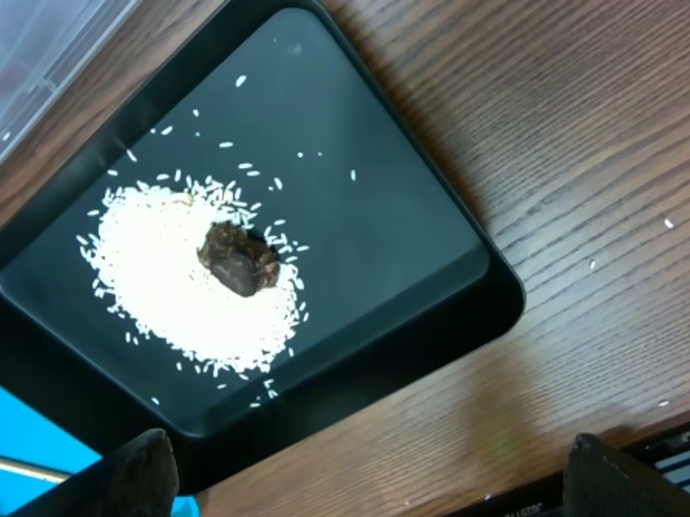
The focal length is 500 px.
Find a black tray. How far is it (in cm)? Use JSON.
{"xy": [411, 295], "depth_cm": 28.6}
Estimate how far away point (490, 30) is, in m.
0.21
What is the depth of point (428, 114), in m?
0.23
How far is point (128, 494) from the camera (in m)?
0.08
